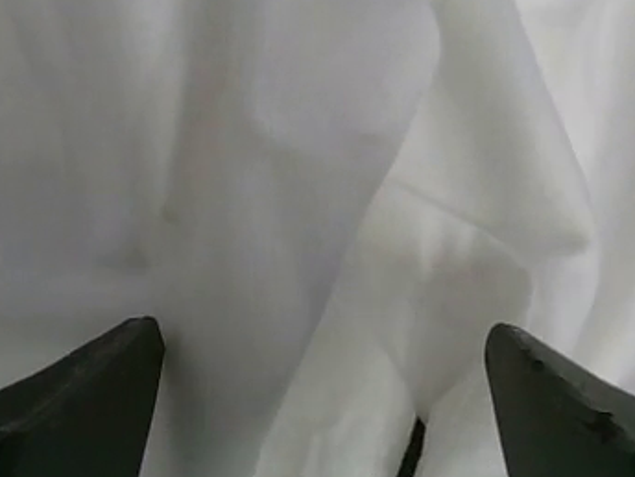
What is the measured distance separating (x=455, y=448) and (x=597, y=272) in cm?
5.6

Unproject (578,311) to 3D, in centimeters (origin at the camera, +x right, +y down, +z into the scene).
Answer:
(6.4, 1.8, 17.4)

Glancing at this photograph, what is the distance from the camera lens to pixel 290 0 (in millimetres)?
139

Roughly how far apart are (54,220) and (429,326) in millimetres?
88

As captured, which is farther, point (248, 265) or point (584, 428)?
point (248, 265)

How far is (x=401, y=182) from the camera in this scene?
16.6cm

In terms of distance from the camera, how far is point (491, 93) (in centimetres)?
15.9

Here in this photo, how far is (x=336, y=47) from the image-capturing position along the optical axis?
0.471 ft

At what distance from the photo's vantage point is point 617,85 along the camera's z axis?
0.595 feet

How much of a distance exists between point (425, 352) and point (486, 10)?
0.262 feet

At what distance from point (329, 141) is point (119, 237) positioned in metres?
0.05

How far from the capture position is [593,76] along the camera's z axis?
0.18 m

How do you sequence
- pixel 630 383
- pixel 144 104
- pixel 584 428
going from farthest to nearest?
pixel 630 383
pixel 144 104
pixel 584 428

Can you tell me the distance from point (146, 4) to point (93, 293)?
0.06 m

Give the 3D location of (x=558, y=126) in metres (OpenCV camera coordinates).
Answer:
(0.055, -0.026, 0.163)

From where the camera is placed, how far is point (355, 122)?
0.476ft

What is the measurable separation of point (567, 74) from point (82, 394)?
0.440ft

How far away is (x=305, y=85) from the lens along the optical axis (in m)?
0.14

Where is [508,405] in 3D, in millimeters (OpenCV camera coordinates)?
(35, 31, 131)

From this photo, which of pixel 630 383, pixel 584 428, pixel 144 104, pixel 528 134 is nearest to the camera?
pixel 584 428

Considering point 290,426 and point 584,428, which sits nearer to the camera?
point 584,428

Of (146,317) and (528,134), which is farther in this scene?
(528,134)

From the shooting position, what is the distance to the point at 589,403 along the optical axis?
3.77 inches
